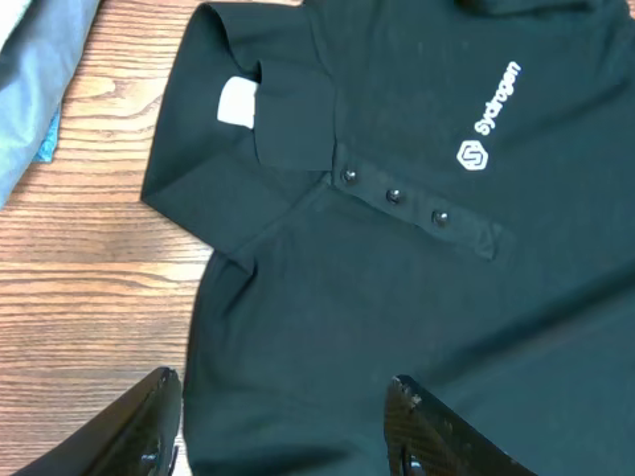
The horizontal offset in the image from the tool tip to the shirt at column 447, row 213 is 4 inches right.
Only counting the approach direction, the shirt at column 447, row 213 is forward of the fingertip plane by 8 inches.
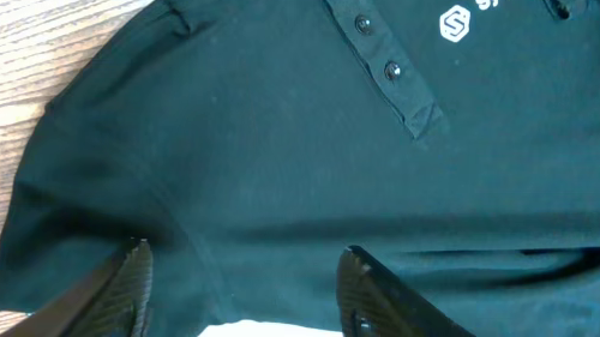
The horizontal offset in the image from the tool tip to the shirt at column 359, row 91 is 3 inches right.
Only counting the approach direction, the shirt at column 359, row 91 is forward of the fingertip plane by 7 inches.
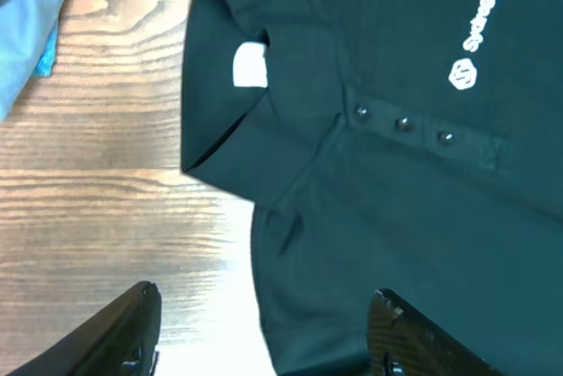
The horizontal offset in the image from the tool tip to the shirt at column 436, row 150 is 5 inches right.
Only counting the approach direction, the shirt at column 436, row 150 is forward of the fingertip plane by 8 inches.
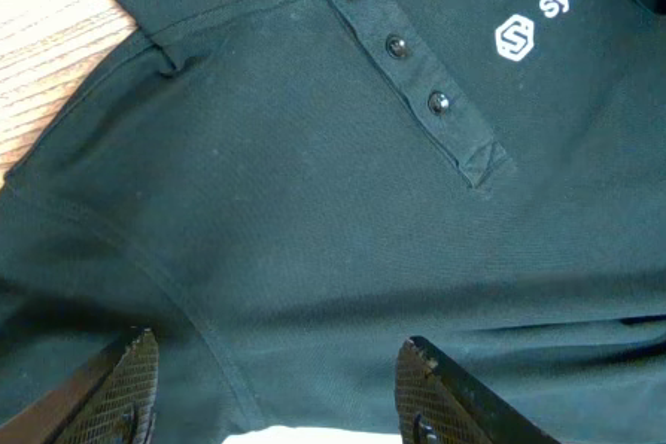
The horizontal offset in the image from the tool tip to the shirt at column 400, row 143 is 3 inches right.
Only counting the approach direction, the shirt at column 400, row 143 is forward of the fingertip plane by 7 inches.
